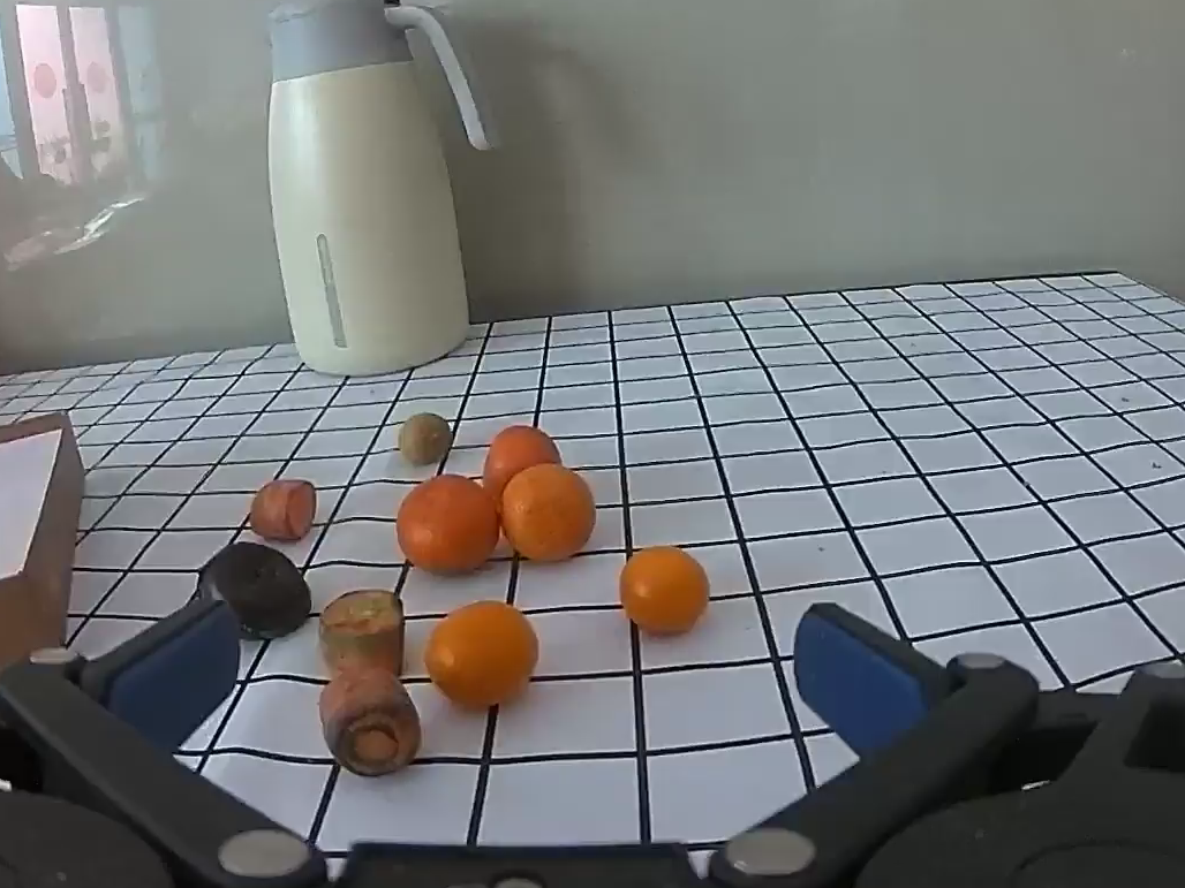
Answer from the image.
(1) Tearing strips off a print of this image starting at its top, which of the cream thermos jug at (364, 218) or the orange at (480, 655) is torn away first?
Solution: the cream thermos jug
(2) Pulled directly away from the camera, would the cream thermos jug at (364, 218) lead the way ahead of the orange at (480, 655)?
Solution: yes
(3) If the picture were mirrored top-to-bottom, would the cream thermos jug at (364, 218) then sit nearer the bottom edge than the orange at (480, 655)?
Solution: yes
